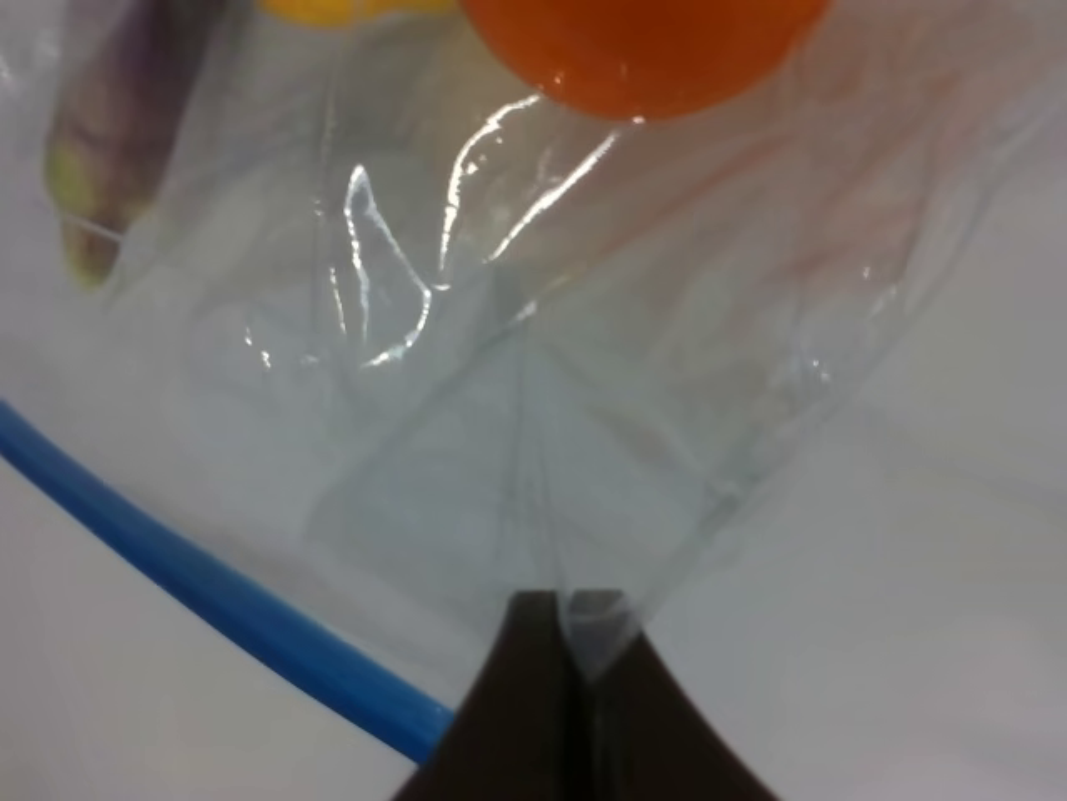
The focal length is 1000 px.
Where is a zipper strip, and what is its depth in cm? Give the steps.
Pixel: (219, 584)
Edges: (192, 611), (223, 566)
Size in pixels = √((223 - 192)² + (611 - 566)²) = 55 px
Real size ≈ 1.5 cm
Depth = focal length × real size / size in pixels = 1000 × 1.5 / 55 = 27.3 cm
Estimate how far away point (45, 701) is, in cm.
31.8
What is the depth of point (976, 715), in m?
0.184
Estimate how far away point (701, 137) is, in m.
0.229
